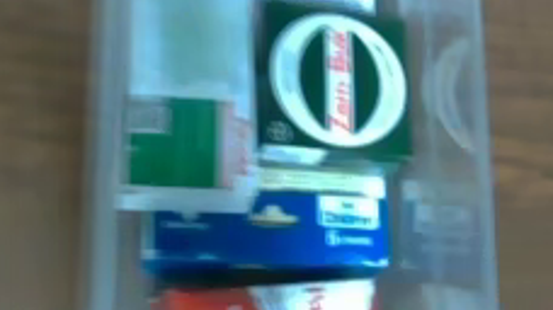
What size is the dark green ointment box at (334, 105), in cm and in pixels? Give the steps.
Actual size ~ 6.3 cm
Edges: (334, 10), (334, 161)
Size in the image = 161 - 10 = 151 px
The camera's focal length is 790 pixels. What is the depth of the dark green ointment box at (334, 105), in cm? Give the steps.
Depth = focal length * actual size / size in the image = 790 * 6.3 / 151 = 33.0 cm
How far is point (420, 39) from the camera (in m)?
0.389
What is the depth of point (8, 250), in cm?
32.3
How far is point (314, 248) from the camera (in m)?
0.320
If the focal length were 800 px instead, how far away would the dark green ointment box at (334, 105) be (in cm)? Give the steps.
Depth = focal length * actual size / size in the image = 800 * 6.3 / 151 = 33.4 cm
